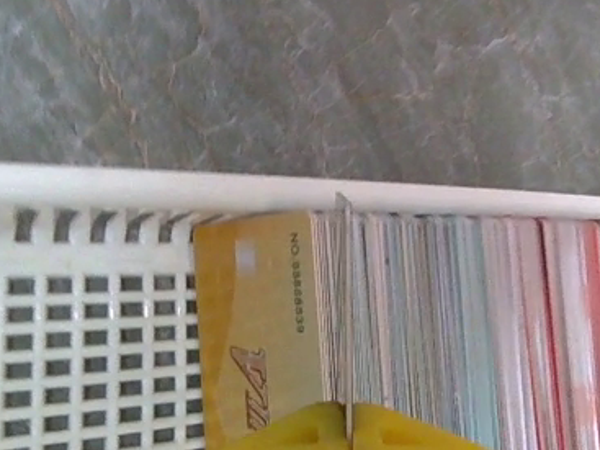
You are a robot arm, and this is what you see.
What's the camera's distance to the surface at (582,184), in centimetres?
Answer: 28.4 centimetres.
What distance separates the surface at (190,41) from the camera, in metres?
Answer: 0.207 metres.
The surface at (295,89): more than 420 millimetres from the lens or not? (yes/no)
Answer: No.
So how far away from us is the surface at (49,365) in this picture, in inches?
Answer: 7.2 inches.
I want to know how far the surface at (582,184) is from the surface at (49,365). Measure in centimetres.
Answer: 23.0 centimetres.
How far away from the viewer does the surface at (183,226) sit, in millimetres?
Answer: 199 millimetres.
